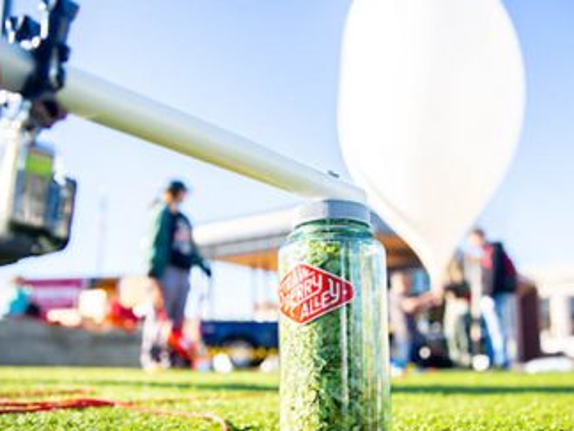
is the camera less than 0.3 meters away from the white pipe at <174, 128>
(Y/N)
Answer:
N
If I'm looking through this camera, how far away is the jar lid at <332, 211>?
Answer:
Approximately 0.512 meters
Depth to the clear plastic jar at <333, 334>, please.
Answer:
Approximately 0.496 meters
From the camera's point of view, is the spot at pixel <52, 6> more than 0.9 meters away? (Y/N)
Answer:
N
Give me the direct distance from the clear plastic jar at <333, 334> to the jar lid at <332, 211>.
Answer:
Approximately 0.101 meters
